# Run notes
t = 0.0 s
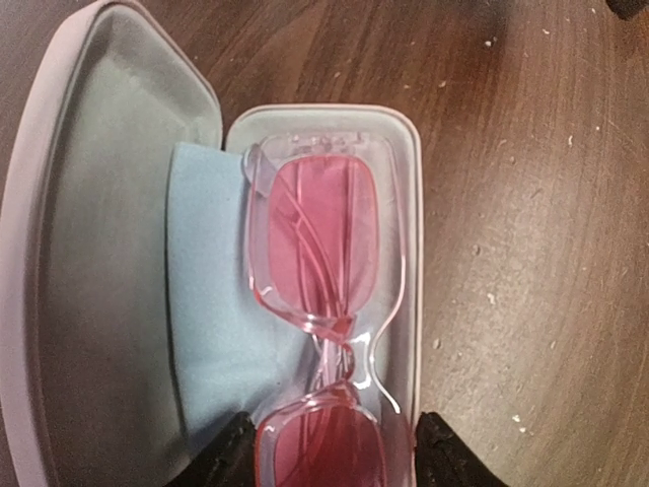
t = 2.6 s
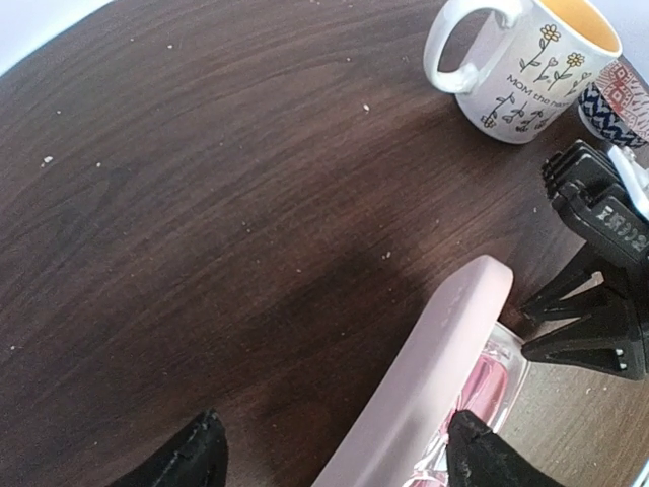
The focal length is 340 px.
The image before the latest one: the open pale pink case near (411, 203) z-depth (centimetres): 12.1
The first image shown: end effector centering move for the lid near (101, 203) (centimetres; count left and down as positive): 5.5, -7.0
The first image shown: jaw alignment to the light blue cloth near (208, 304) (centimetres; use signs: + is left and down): 3.9, -3.2
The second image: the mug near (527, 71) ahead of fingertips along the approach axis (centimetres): 14.2
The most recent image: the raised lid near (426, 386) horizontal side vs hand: right
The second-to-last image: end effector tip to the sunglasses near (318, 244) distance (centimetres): 6.0
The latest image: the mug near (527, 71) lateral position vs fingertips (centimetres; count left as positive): -12.1
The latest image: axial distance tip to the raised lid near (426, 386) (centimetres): 1.7
